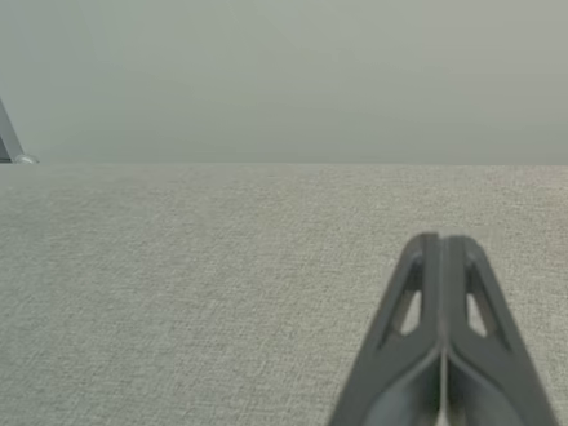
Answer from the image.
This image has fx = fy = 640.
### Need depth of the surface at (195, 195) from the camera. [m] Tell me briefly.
Around 0.483 m.

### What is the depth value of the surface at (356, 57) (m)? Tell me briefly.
Looks like 0.676 m.

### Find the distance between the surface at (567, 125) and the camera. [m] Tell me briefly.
Depth: 0.616 m.

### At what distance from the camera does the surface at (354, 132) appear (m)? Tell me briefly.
Roughly 0.726 m from the viewpoint.

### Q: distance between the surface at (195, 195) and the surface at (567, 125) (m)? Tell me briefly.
Looks like 0.384 m.

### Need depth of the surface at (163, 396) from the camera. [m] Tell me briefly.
0.302 m or so.

